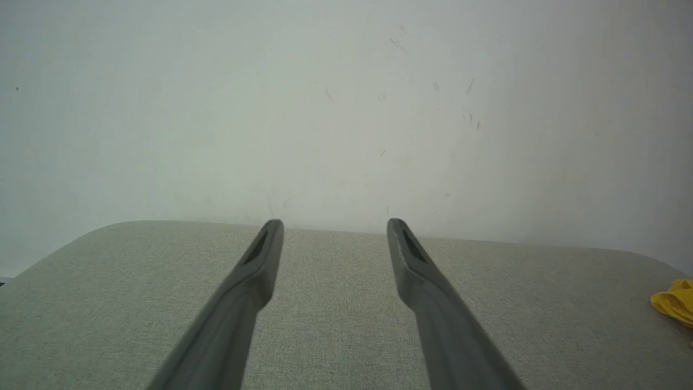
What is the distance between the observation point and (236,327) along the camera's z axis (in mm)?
64

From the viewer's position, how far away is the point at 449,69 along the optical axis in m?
0.498

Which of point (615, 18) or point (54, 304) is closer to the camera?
point (54, 304)

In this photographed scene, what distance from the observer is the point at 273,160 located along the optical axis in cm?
56.6

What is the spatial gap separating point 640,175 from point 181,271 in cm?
90.8

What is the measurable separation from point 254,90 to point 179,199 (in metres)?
0.304

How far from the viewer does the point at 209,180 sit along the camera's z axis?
58.5 centimetres

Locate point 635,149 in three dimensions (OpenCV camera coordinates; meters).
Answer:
(0.623, -0.084, 0.546)

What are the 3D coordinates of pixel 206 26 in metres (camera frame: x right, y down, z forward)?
(-0.252, -0.293, 0.477)

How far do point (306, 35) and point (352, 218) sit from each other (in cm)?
37.8

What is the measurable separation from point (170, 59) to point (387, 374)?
0.607 m

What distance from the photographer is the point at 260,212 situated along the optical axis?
61.2 cm

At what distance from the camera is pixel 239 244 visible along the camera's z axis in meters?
0.419

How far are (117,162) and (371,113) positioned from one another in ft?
1.824

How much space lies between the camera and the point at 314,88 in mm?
513

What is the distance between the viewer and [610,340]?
27.3 cm

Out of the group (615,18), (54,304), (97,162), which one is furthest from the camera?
(97,162)

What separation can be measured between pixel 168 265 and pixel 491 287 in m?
0.427

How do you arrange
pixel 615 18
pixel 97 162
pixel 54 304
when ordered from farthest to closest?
1. pixel 97 162
2. pixel 615 18
3. pixel 54 304

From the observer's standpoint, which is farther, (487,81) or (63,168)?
(63,168)

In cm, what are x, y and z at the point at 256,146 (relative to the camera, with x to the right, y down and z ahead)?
(-18.3, -8.7, 55.6)

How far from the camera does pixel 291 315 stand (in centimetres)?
28.0

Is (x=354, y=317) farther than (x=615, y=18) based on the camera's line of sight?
No
